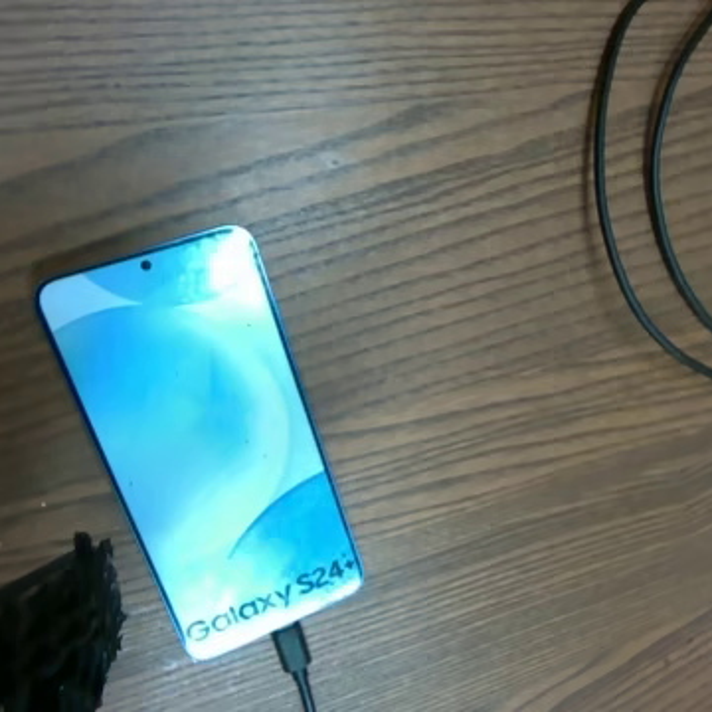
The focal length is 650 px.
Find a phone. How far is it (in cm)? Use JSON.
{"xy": [161, 319], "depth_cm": 22.4}
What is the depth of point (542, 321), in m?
0.29
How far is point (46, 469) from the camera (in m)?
0.23
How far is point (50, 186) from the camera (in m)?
0.21
